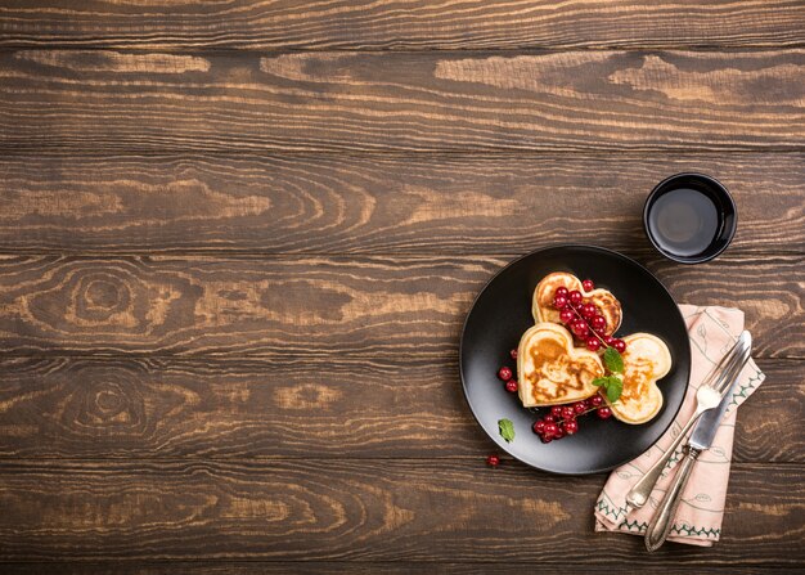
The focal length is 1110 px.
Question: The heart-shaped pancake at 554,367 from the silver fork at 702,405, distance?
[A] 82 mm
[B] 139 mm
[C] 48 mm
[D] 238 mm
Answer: [B]

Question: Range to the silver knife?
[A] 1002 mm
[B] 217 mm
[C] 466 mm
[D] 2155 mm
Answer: [A]

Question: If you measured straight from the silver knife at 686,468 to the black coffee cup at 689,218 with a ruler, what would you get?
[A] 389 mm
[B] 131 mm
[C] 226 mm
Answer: [C]

